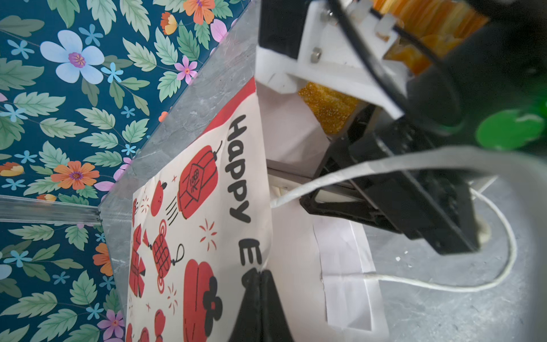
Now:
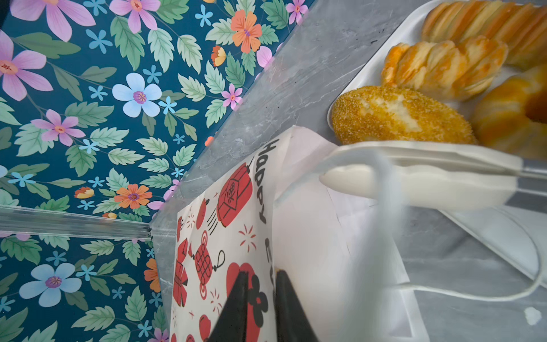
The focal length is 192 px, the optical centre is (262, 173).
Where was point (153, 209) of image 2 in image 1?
[102, 190]
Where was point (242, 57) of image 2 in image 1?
[194, 28]
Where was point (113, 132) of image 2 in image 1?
[45, 98]
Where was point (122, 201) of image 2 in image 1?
[62, 181]
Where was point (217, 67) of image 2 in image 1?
[168, 36]
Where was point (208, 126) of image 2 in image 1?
[162, 100]
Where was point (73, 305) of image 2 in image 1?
[2, 293]
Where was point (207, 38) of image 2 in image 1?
[154, 2]
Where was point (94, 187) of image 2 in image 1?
[23, 163]
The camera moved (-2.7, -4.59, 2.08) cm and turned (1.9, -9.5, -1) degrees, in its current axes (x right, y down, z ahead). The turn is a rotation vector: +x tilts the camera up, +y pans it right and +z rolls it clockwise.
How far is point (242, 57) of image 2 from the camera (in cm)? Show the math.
In image 1: (194, 28)
Lens distortion: small, but non-square pixels can throw off triangulation
Depth by eye ≈ 46.0 cm
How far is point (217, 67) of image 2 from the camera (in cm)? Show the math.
In image 1: (168, 36)
Lens distortion: small, but non-square pixels can throw off triangulation
Depth by eye ≈ 44.7 cm
